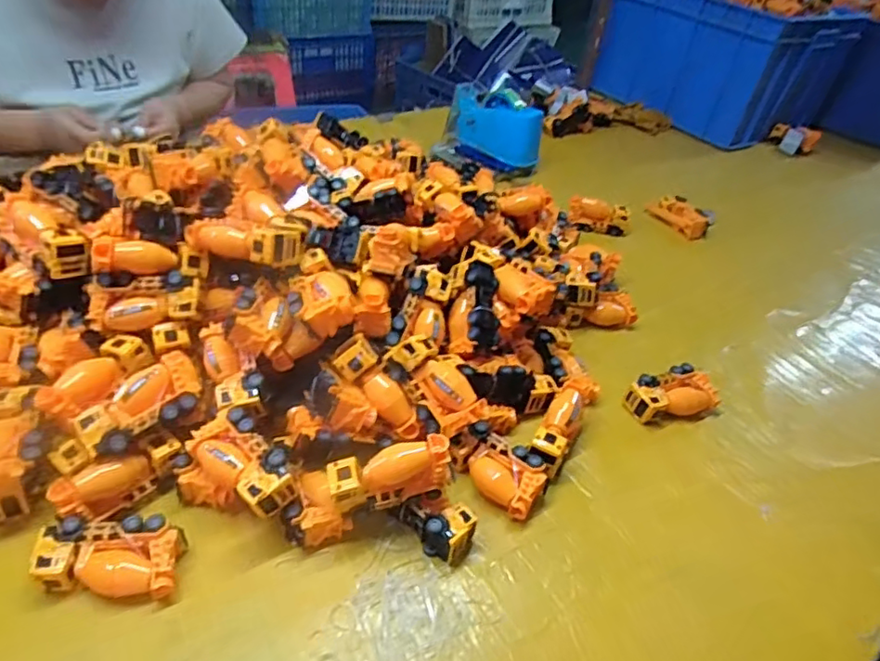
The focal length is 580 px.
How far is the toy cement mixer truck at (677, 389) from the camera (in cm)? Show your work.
Edge pixels: (624, 405), (712, 384)
True size ≈ 10.6 cm
Apparent size = sqrt((712 - 624)^2 + (405 - 384)^2) = 90 px
Distance from the camera = focal length * true size / apparent size = 580 * 10.6 / 90 = 68.3 cm
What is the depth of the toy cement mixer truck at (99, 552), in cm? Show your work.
Edge pixels: (32, 551), (182, 557)
True size ≈ 11.8 cm
Apparent size = sqrt((182 - 32)^2 + (557 - 551)^2) = 150 px
Distance from the camera = focal length * true size / apparent size = 580 * 11.8 / 150 = 45.6 cm
